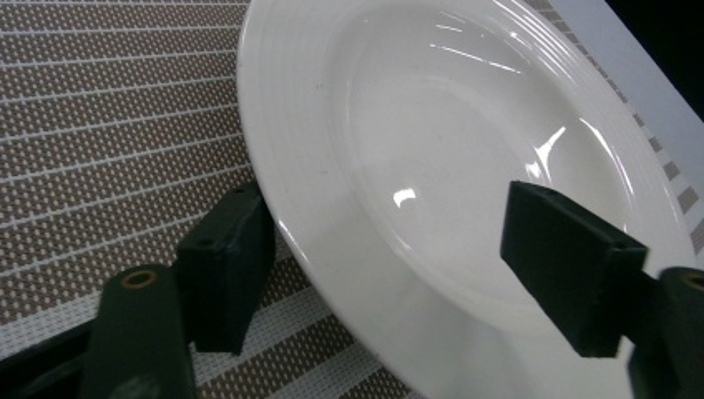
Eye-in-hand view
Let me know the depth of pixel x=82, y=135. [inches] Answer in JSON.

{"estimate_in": 4.4}

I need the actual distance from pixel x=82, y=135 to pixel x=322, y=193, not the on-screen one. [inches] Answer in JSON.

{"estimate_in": 3.1}

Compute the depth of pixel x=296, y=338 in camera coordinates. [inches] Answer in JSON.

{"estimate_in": 4.4}

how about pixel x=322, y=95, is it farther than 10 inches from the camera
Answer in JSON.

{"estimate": false}

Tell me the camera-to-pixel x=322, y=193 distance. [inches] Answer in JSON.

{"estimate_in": 3.9}

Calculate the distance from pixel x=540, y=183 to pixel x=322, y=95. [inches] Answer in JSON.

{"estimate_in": 5.0}

